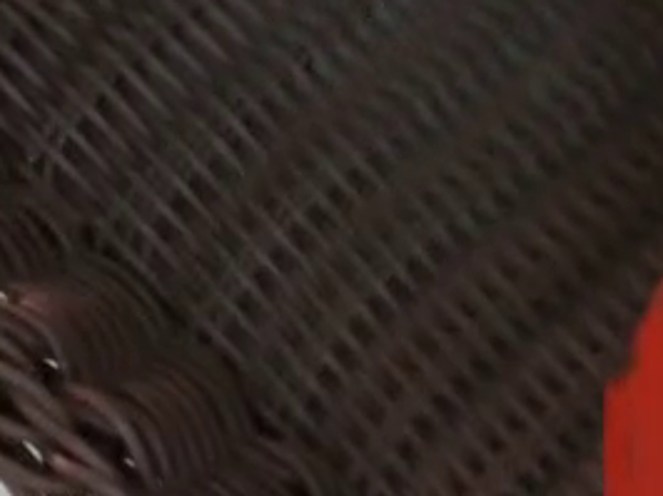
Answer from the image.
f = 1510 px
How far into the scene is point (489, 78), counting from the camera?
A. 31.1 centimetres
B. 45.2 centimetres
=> A
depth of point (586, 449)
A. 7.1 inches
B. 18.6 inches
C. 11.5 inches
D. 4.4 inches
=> C
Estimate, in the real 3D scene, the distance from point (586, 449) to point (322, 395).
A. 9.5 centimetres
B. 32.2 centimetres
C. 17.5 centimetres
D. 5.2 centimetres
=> D
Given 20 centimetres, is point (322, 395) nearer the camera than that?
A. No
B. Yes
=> A
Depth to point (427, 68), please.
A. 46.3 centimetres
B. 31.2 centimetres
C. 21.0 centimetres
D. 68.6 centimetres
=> B
